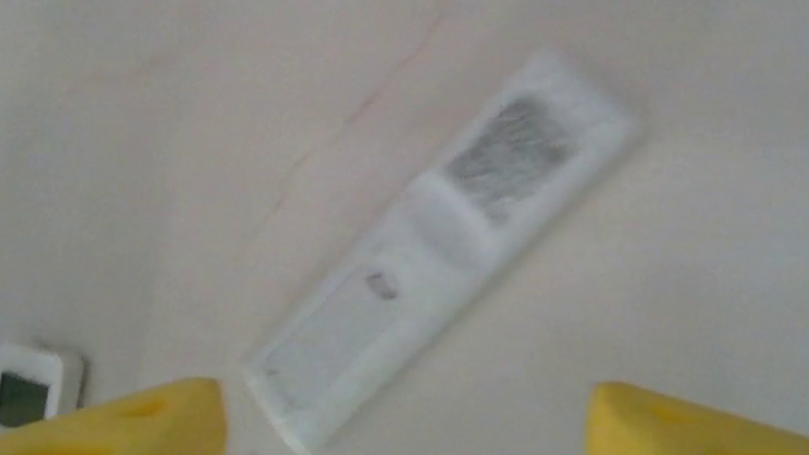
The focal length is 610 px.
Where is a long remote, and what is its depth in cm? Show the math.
Position in the image: (438, 249)
Endpoints: (266, 416), (595, 87)
Size in pixels = sqrt((595 - 266)^2 + (416 - 87)^2) = 465 px
True size ≈ 18.3 cm
Depth = focal length * true size / size in pixels = 610 * 18.3 / 465 = 24.0 cm
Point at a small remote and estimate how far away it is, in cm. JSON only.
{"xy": [27, 390], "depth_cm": 30.3}
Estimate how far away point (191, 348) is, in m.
0.286
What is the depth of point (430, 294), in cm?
24.0
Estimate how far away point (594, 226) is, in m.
0.222
